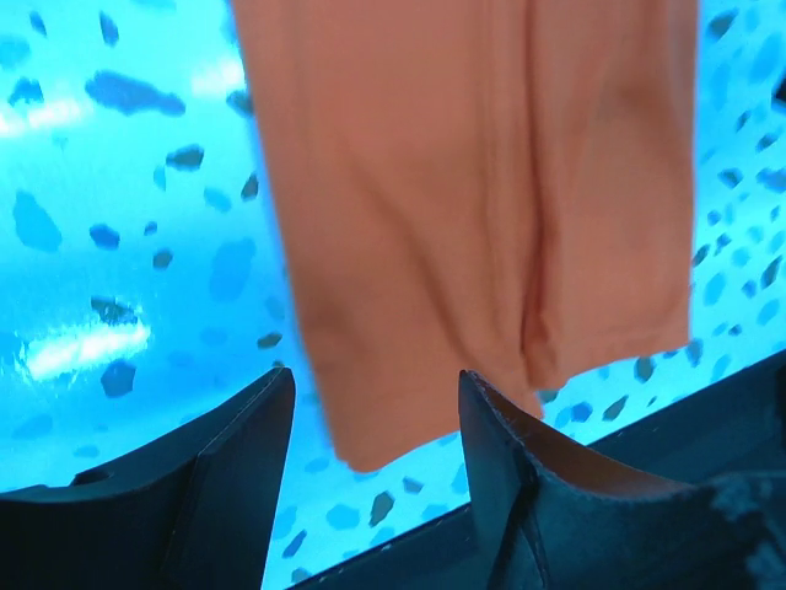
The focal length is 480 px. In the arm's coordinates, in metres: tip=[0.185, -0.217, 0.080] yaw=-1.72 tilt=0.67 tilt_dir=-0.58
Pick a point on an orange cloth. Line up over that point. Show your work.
Orange cloth: pixel (482, 159)
Spot straight below the gripper: (330, 319)
Offset right in the picture ≈ 0.070 m
Offset up in the picture ≈ 0.069 m
Picture right, in the arm's axes = (cos(yaw), sin(yaw)) = (cos(-1.72), sin(-1.72)) = (-0.149, -0.989)
Picture up, in the arm's axes = (-sin(yaw), cos(yaw)) = (0.989, -0.149)
Move = offset right × picture right + offset up × picture up = 0.070 × (-0.149, -0.989) + 0.069 × (0.989, -0.149) = (0.058, -0.080) m
Goal = tip + move = (0.185, -0.217) + (0.058, -0.080) = (0.243, -0.297) m
Length of the move = √(0.058² + (-0.080)²) = 0.099 m
Lined up before moving (within 0.02 m)? 0.099 ≥ 0.02, so no
